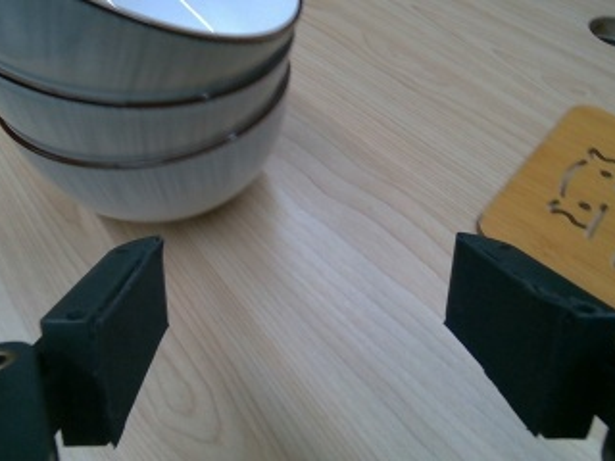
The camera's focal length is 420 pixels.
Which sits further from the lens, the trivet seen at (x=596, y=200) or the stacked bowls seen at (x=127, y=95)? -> the trivet
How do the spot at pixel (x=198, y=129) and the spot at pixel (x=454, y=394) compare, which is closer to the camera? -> the spot at pixel (x=198, y=129)
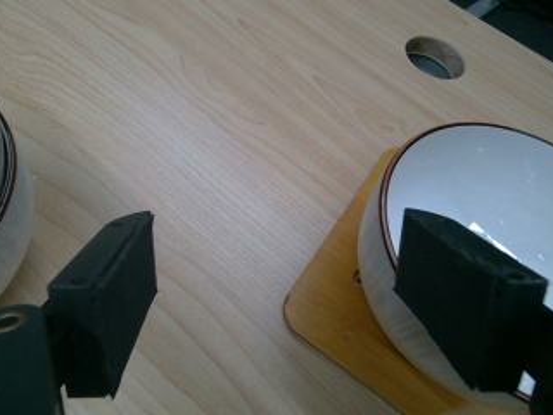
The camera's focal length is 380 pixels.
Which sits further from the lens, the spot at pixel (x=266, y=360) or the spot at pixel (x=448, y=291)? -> the spot at pixel (x=266, y=360)
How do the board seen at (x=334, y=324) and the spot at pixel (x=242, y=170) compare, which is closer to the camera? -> the board seen at (x=334, y=324)
